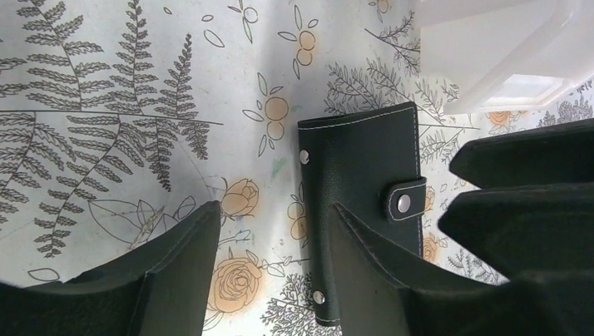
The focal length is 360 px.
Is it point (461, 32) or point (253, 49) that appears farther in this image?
point (461, 32)

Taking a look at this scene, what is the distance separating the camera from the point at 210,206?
0.138 metres

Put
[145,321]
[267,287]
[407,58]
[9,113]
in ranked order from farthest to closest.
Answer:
[407,58] > [267,287] > [9,113] > [145,321]

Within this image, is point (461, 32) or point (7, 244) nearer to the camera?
point (7, 244)

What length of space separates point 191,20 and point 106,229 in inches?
3.33

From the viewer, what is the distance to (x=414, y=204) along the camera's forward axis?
199 mm

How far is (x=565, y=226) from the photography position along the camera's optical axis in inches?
3.32

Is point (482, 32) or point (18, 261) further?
point (482, 32)

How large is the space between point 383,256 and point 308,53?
0.112m

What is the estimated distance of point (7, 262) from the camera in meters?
0.109

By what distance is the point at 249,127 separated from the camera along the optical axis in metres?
0.156

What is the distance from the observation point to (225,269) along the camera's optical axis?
15.8 centimetres

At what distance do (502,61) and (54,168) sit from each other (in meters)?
0.194

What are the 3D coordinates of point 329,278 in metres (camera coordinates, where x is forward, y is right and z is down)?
(0.177, 0.016, 0.054)

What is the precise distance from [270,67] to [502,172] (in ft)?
0.329

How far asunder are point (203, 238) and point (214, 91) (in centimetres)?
6.0

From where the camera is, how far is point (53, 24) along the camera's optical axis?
0.109m

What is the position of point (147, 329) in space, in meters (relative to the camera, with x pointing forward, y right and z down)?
(0.070, -0.030, 0.032)

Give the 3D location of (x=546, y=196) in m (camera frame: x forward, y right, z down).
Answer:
(0.085, 0.058, 0.007)

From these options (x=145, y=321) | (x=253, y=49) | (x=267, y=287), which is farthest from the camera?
(x=267, y=287)

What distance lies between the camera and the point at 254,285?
168 mm

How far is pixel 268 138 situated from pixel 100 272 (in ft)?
0.325

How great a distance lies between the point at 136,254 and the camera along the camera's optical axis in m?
0.089
